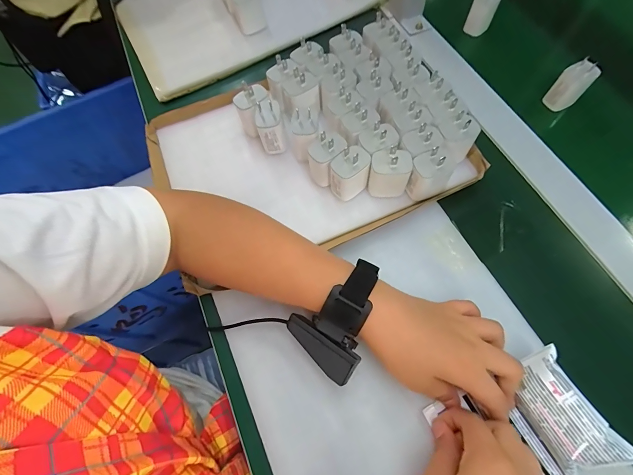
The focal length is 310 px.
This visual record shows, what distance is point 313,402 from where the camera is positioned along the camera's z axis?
0.935 ft

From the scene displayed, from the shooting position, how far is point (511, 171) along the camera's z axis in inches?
14.37

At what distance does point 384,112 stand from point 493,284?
0.714 ft

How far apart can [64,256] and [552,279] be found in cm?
50.1

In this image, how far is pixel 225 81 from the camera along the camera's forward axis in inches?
18.33

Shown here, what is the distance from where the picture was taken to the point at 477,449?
0.220 meters

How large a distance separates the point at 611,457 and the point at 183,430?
0.334 metres

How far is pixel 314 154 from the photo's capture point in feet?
1.066

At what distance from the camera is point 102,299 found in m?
0.236

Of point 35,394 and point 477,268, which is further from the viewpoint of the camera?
point 477,268

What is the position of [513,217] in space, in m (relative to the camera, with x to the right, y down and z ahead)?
(0.226, -0.023, 0.358)

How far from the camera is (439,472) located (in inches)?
9.04

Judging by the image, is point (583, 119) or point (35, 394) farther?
point (583, 119)

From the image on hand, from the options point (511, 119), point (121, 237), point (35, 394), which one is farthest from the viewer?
point (511, 119)

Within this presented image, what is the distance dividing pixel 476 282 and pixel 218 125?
36.7cm

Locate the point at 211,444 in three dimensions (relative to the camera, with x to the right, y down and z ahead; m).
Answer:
(-0.101, 0.198, 0.302)

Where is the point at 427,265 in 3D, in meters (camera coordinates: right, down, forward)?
(0.121, 0.030, 0.341)

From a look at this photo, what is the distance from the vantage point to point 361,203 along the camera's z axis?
0.355 metres

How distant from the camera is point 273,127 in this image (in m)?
0.346

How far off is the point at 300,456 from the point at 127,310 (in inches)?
17.76

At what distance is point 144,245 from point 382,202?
24.1 centimetres

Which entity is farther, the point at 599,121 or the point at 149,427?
the point at 599,121

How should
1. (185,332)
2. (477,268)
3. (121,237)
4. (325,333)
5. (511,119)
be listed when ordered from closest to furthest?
1. (121,237)
2. (325,333)
3. (477,268)
4. (511,119)
5. (185,332)
